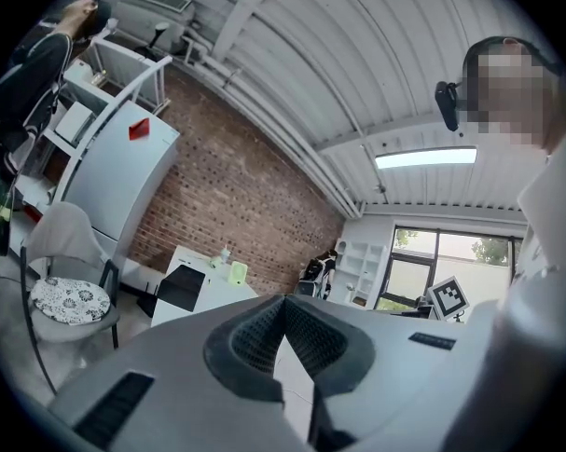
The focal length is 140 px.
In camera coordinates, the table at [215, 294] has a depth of 66.7cm.
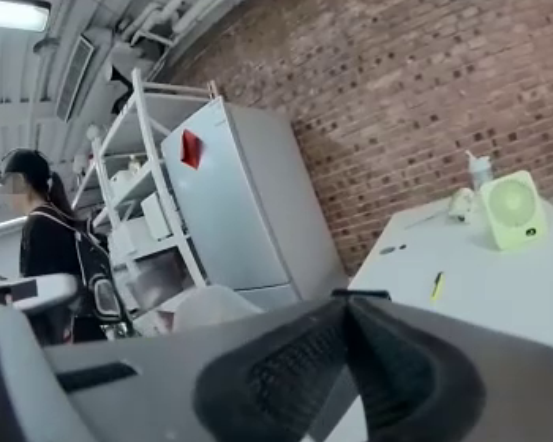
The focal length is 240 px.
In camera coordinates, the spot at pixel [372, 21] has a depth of 98.9cm.
